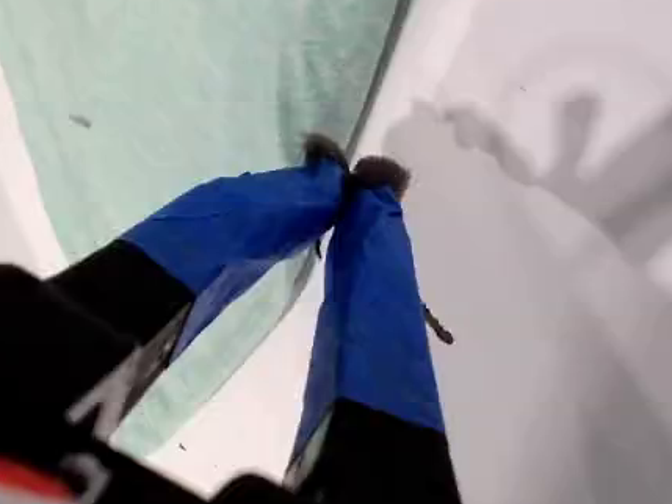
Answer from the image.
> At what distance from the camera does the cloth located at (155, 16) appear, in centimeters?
26.0 cm
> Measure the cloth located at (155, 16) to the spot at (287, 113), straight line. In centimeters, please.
8.9 cm
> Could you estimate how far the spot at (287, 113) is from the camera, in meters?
0.200 m
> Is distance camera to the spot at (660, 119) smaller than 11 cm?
no
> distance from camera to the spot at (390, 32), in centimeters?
19.6 cm
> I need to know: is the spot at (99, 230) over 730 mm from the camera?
no
